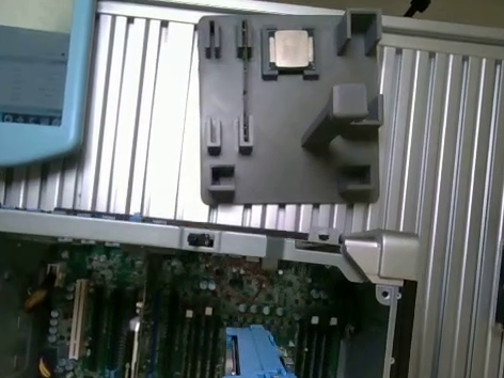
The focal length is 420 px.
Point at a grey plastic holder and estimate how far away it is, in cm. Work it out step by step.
Location: (292, 103)
Edge pixels: (289, 16), (293, 203)
Apparent size = sqrt((293 - 289)^2 + (203 - 16)^2) = 187 px
Actual size ≈ 21.6 cm
Distance from the camera = focal length * actual size / apparent size = 420 * 21.6 / 187 = 48.5 cm
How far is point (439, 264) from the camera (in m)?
0.492
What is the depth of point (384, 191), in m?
0.492
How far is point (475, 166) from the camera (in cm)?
49.3
